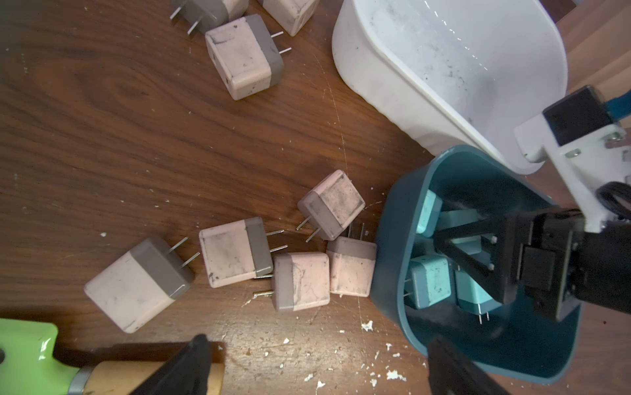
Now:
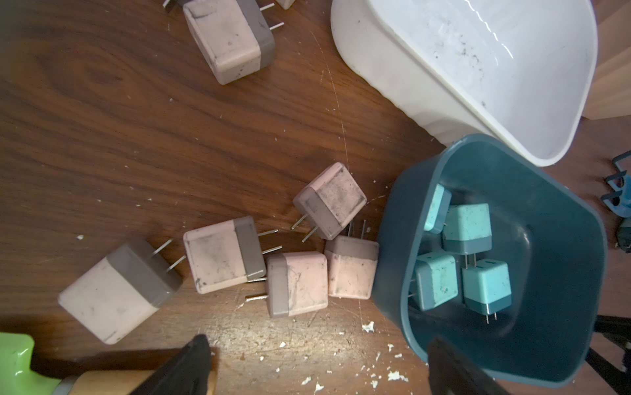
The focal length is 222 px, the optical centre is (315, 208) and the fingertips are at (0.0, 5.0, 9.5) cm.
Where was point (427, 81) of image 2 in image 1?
[417, 99]
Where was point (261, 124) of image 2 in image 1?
[269, 135]
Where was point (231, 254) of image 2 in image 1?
[242, 251]
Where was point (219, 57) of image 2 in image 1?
[235, 76]
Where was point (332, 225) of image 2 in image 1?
[334, 226]
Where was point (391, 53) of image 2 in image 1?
[386, 75]
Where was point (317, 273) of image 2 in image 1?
[320, 270]
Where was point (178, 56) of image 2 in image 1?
[197, 75]
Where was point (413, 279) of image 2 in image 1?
[408, 279]
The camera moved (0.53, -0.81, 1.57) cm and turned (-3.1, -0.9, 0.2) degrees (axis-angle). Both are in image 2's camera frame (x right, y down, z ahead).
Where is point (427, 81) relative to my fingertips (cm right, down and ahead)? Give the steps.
Match in image 1: (417, 99)
Lens distortion: small
Corrected for the turn = (417, 99) rotated by (3.1, 0.9, -0.2) degrees = (424, 82)
Parallax in x = 424 - 427 = -3 px, too small to triangulate
Estimated depth ≈ 15.9 cm
Right of the camera ≈ 8.0 cm
Down from the camera ≈ -8.6 cm
From the fingertips = (right, down, depth) - fingertips = (8.0, -8.6, 15.9) - (0.0, 5.0, 9.5) = (8.0, -13.6, 6.4) cm
Is that point where the fingertips would close? no
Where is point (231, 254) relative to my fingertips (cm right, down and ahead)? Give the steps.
Match in image 1: (242, 251)
Lens distortion: small
Corrected for the turn = (242, 251) rotated by (3.1, 0.9, -0.2) degrees = (247, 239)
Parallax in x = 247 - 231 = 16 px
Pixels from centre = 247 - 315 = -68 px
Depth = (focal length * move right - pixels from centre * move ahead) / parallax = (222 * 0.53 - (-68) * 1.57) / 16 = (117.66 - (-106.76)) / 16 = 224.42 / 16 = 14.0 cm
Right of the camera ≈ -5.3 cm
Down from the camera ≈ 2.7 cm
From the fingertips = (right, down, depth) - fingertips = (-5.3, 2.7, 14.0) - (0.0, 5.0, 9.5) = (-5.3, -2.3, 4.5) cm
Is that point where the fingertips would close? no
